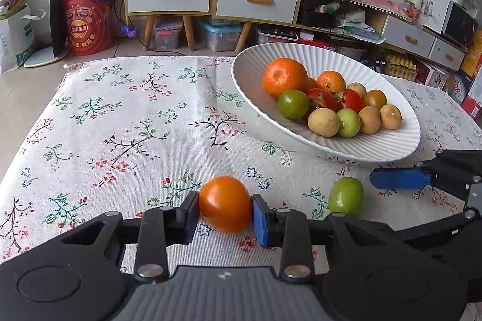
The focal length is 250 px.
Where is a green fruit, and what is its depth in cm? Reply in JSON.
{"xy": [346, 196], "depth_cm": 15.5}
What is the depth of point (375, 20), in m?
1.045
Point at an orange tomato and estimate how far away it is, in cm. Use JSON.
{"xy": [225, 205], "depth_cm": 13.3}
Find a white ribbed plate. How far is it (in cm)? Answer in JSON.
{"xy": [386, 145], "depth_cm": 18.8}
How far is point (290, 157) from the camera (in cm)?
20.4
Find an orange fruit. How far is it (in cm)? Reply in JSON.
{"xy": [284, 74], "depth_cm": 21.1}
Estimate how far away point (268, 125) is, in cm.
23.2
